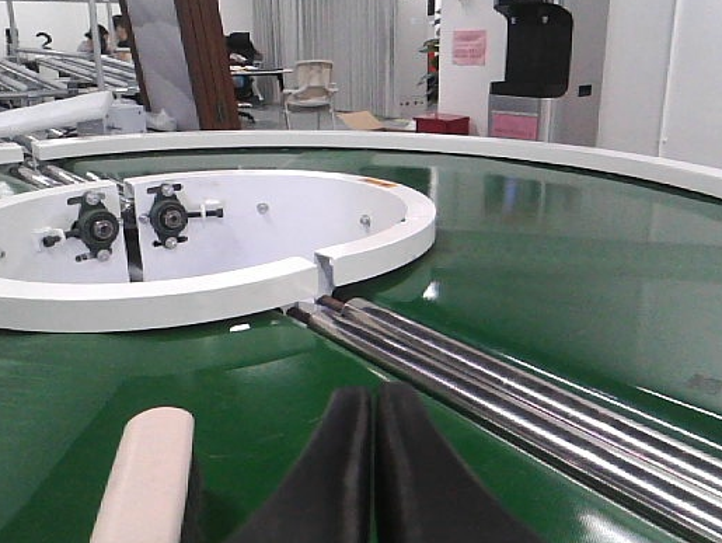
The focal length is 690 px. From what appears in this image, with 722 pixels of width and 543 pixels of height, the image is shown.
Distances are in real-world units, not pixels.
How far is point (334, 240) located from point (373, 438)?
1027 millimetres

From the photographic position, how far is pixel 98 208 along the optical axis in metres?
1.056

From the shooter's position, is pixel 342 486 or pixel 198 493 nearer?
pixel 342 486

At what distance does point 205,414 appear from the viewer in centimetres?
49.8

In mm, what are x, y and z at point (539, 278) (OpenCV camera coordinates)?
(197, 8, 764)

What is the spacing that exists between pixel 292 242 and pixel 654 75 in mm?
2887

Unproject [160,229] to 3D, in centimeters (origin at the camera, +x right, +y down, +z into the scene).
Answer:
(-32.5, -6.8, 112.9)

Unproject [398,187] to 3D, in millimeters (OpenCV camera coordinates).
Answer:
(58, -128, 1045)

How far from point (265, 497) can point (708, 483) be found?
0.264 m

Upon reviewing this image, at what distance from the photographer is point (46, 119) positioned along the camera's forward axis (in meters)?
1.883

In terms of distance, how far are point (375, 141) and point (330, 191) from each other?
0.574 meters

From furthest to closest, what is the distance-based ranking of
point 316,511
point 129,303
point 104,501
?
point 129,303 > point 104,501 > point 316,511

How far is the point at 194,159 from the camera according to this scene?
1.559 meters

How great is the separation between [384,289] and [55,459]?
38.0 centimetres

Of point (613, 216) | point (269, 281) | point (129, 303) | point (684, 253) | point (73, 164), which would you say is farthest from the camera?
point (73, 164)

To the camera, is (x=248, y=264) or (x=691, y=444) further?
(x=248, y=264)

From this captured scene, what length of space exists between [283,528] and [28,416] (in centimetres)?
48.6

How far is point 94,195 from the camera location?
1.054 meters

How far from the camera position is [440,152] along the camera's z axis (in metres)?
1.598

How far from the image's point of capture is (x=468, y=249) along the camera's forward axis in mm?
876

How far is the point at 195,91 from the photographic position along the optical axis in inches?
81.11

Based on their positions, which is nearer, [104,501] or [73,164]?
[104,501]

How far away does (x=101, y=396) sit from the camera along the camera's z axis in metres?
0.523
